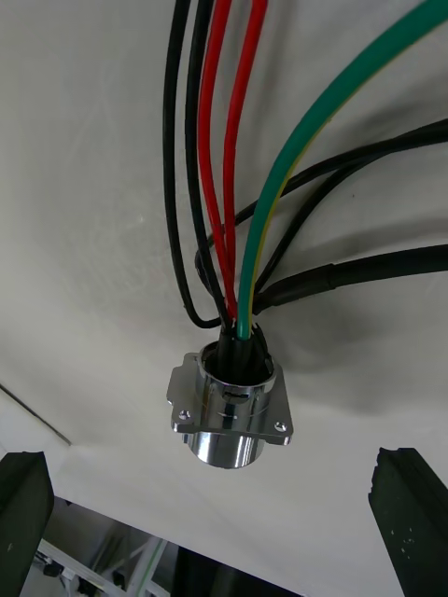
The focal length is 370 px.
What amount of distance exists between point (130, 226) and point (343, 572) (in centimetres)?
24.6

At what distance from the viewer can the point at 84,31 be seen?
75 millimetres

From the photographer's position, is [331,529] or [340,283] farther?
[331,529]

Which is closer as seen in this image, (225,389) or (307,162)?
(307,162)

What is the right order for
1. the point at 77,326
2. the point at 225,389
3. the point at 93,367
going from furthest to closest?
1. the point at 93,367
2. the point at 77,326
3. the point at 225,389

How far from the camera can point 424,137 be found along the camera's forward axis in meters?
0.060

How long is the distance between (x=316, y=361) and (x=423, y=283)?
41mm

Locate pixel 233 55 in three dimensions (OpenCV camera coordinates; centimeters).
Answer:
(0.2, -4.5, 6.7)

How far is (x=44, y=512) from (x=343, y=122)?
12.2 cm

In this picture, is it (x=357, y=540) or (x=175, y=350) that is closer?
(x=175, y=350)

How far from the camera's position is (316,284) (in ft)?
0.266

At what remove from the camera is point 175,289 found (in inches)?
4.61

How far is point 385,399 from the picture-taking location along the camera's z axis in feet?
0.352

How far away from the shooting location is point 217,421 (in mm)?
98

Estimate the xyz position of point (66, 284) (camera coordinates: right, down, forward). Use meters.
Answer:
(-0.061, -0.005, 0.144)

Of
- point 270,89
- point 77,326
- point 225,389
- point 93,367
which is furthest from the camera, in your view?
point 93,367

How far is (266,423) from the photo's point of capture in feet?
0.326

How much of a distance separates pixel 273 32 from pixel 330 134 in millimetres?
20

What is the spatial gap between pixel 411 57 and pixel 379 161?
17 millimetres

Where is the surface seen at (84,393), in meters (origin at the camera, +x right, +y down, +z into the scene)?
(-0.080, 0.057, 0.215)

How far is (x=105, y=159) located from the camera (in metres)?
0.094

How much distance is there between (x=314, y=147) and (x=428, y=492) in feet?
0.265

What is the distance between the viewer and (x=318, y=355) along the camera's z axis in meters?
0.107
